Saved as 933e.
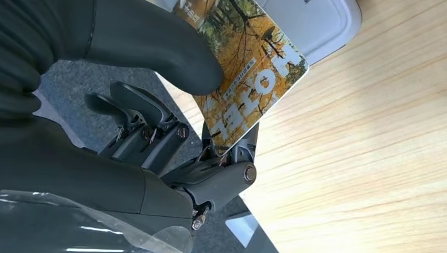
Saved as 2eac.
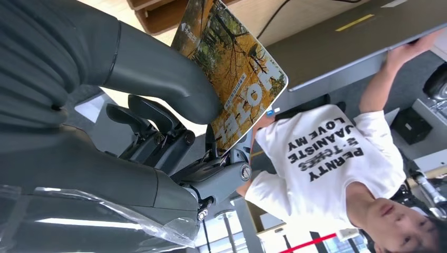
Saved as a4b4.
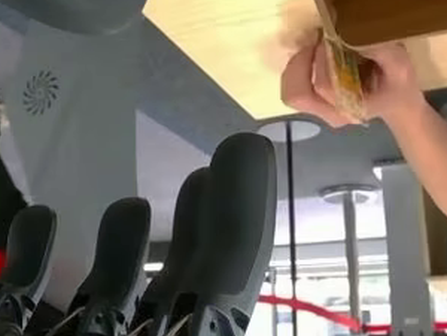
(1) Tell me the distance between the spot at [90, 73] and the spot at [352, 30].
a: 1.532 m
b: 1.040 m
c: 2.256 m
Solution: b: 1.040 m
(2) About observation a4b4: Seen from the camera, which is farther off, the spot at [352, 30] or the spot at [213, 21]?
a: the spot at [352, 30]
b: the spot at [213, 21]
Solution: b: the spot at [213, 21]
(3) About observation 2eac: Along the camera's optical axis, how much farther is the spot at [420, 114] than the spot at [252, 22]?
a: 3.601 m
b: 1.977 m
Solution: b: 1.977 m
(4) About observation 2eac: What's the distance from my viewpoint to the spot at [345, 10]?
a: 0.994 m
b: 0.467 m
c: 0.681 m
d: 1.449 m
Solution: b: 0.467 m
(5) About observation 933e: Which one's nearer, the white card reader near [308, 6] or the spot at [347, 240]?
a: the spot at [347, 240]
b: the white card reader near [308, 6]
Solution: b: the white card reader near [308, 6]
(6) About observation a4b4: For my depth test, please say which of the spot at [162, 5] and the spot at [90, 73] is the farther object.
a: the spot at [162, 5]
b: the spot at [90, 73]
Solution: b: the spot at [90, 73]
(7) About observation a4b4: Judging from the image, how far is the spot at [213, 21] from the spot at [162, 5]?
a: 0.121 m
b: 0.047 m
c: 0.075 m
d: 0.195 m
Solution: b: 0.047 m
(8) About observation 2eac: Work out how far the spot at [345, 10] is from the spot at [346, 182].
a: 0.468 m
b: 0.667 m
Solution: a: 0.468 m
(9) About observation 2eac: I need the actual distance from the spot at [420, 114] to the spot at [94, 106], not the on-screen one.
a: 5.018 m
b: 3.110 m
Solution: b: 3.110 m
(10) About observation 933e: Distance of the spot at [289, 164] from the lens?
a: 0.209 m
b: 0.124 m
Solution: a: 0.209 m
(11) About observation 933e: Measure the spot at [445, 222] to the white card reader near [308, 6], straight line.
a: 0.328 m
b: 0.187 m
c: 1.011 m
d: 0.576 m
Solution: b: 0.187 m
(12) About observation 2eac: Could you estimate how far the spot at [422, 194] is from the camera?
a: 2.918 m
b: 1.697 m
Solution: b: 1.697 m
